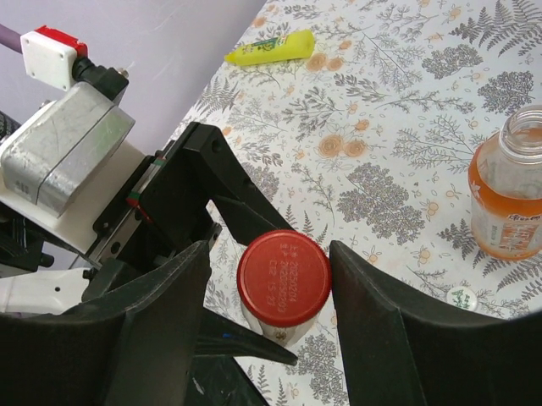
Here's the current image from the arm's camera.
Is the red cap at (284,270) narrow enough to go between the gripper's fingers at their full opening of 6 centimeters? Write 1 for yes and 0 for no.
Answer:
1
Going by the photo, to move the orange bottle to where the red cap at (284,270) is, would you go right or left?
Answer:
left
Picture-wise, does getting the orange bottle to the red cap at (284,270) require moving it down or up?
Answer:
down
